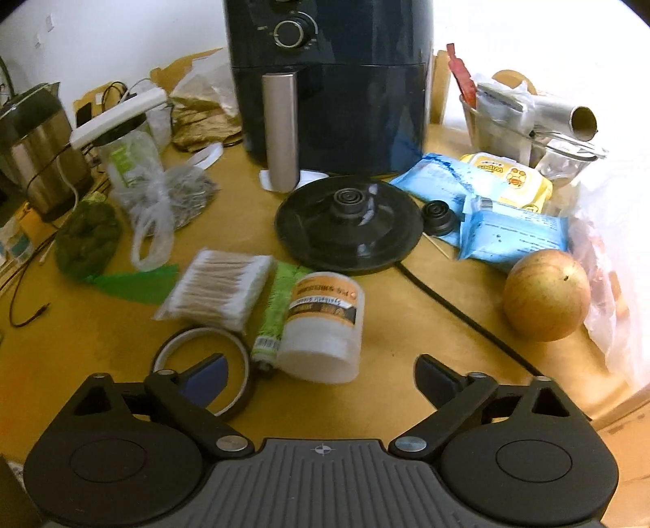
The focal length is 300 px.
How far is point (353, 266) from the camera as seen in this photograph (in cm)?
25.8

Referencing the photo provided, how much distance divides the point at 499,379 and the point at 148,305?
31.1 cm

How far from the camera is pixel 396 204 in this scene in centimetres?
29.8

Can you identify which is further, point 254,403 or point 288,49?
point 288,49

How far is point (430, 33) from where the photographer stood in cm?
24.2

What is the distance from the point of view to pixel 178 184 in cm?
34.1

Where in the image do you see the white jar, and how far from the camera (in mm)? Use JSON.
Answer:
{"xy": [323, 325], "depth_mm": 181}

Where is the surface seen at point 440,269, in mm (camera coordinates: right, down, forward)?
(108, -14, 264)

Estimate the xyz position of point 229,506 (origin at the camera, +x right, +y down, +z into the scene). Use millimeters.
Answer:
(-15, 37, 39)

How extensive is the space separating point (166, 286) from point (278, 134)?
18.1cm

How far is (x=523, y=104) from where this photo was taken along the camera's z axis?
0.217 m

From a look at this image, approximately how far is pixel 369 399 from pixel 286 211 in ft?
0.652

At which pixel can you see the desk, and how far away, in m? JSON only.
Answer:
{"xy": [406, 325], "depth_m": 0.231}

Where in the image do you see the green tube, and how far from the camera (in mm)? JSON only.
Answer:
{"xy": [276, 304], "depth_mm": 230}

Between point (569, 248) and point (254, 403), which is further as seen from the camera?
point (569, 248)

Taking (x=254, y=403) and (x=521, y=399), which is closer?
(x=521, y=399)

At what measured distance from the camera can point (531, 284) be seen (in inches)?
7.20

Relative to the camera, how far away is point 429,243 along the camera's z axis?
0.284 metres

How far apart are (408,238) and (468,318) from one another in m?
0.092

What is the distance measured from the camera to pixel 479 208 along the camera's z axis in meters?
0.256
